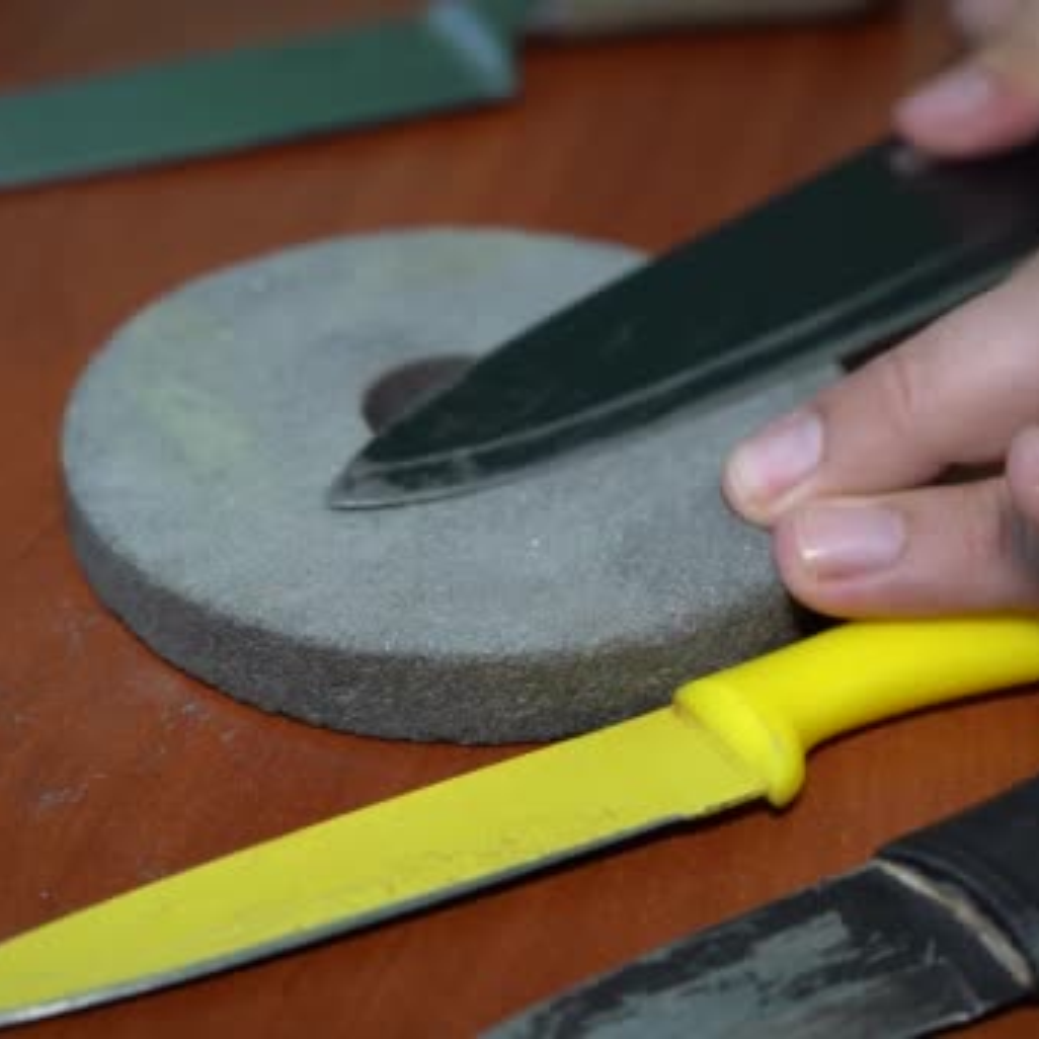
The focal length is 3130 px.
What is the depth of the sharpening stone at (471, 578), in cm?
46.4
